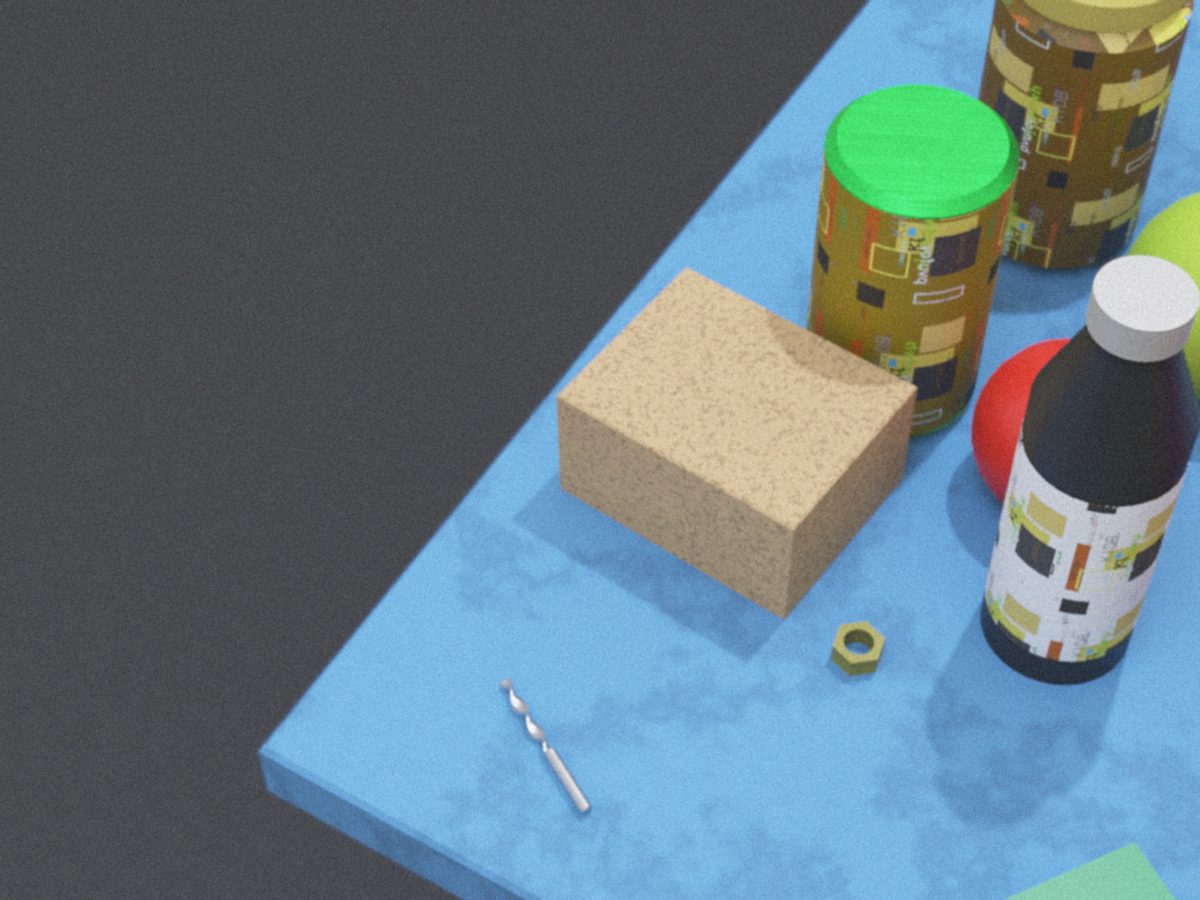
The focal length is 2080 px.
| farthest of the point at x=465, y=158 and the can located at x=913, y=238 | the point at x=465, y=158 |
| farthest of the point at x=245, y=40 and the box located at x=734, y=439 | the point at x=245, y=40 |
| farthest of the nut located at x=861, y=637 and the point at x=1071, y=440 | the nut located at x=861, y=637 |
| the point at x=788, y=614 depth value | 72.9 centimetres |
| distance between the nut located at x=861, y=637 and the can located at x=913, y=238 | 13.8 centimetres |
